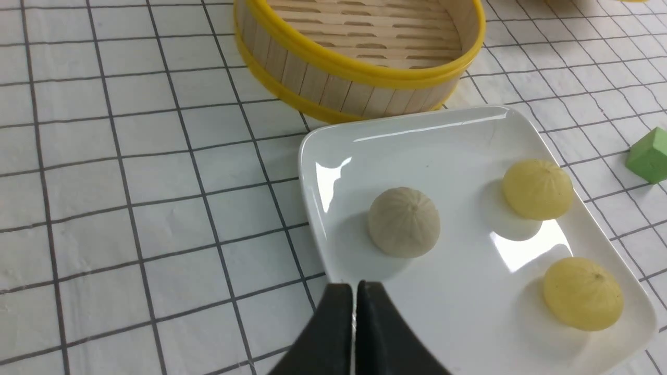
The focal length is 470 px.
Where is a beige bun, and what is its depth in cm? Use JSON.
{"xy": [404, 222], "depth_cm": 31.3}
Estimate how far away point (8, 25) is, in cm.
36.3
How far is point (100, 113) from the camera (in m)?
0.34
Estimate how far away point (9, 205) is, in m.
0.29
